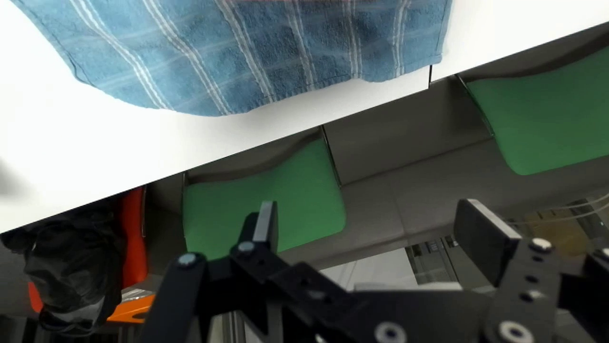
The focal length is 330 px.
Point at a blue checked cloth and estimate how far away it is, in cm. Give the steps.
Location: (203, 57)
Opposite edges: (63, 58), (440, 58)
Apparent size = 440 − 63 = 377 px
Actual size ≈ 42.2 cm
Distance = focal length × actual size / apparent size = 330 × 42.2 / 377 = 36.9 cm
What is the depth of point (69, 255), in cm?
80.0
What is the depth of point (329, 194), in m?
0.861
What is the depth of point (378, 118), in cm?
103.3
